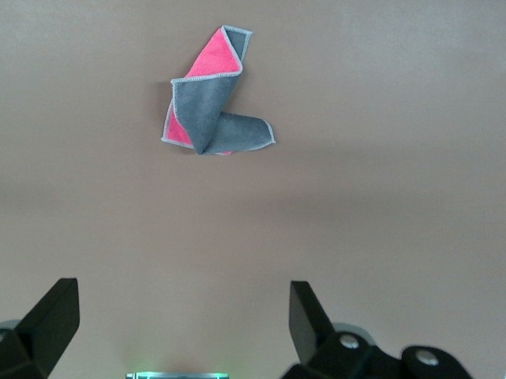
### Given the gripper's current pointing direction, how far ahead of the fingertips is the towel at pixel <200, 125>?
35.6 cm

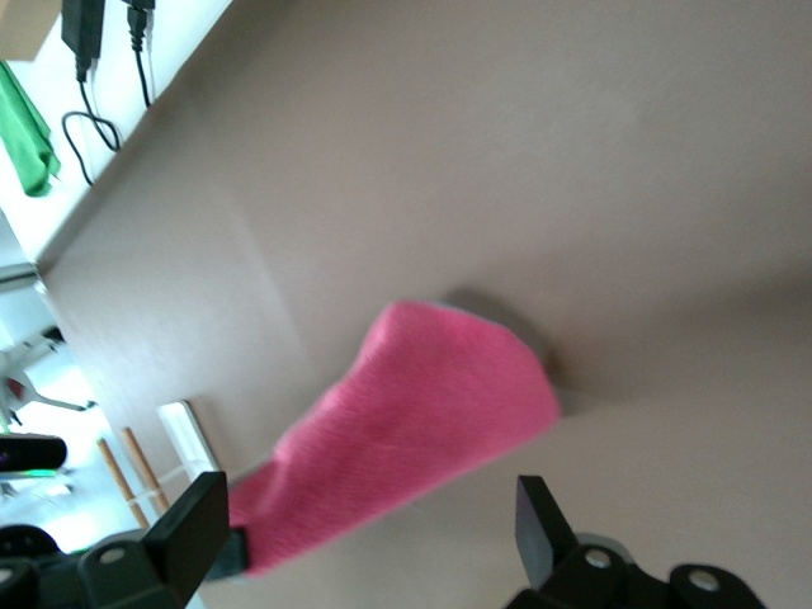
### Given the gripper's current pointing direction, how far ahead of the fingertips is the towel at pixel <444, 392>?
23.5 cm

